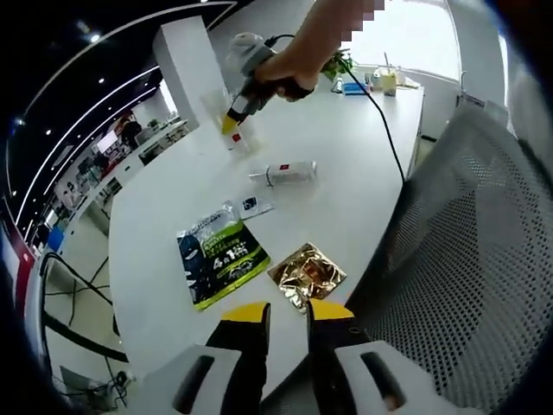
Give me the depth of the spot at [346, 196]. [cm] 25.4 centimeters.
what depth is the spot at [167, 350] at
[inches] 5.7 inches.
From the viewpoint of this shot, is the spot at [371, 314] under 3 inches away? No.
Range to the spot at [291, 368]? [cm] 12.3 centimeters.
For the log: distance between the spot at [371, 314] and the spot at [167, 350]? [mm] 239 millimeters.
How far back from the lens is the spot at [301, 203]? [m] 0.266 meters.
